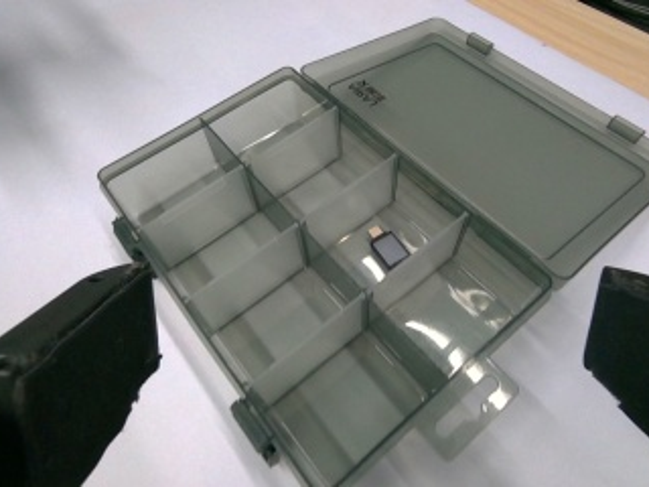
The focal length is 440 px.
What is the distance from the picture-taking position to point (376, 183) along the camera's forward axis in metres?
0.233

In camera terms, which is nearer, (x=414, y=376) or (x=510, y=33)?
(x=414, y=376)

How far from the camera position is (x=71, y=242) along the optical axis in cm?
26.6

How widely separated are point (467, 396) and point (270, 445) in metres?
0.079

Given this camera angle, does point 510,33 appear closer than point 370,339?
No

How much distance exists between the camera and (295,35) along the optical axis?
0.355 metres

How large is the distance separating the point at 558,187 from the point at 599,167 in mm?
30

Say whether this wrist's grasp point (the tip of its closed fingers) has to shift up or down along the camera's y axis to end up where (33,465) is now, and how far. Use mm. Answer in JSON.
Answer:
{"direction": "down", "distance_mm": 22}

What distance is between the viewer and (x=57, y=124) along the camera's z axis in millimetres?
323

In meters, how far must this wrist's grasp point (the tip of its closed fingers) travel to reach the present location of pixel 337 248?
0.135

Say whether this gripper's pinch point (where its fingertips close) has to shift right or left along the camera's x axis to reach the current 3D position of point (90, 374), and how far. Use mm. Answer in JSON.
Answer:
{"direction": "left", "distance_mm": 45}

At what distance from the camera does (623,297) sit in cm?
7.7

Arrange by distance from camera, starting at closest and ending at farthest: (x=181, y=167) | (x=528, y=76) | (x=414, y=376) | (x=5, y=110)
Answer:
1. (x=414, y=376)
2. (x=181, y=167)
3. (x=528, y=76)
4. (x=5, y=110)

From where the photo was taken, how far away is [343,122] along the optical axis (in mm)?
256

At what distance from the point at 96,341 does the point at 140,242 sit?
0.158 m

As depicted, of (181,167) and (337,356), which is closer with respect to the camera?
(337,356)

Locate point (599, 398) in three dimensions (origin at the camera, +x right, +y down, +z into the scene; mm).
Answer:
(125, 71, 199)

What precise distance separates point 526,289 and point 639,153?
13.4 cm

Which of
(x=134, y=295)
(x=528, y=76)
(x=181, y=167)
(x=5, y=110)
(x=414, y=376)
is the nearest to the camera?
(x=134, y=295)

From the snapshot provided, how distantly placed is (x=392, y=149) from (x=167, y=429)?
0.580ft

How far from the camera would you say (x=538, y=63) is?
0.316m

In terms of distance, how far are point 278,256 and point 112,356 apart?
0.145 m

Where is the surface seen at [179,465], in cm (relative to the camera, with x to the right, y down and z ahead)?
(-6.5, 10.0, 19.8)

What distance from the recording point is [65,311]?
0.068 meters

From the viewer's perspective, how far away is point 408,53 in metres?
0.316

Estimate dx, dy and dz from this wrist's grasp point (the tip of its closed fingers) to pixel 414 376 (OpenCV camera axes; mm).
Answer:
(33, 55, 92)

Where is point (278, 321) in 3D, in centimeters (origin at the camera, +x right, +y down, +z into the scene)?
(-2.3, 4.0, 22.8)
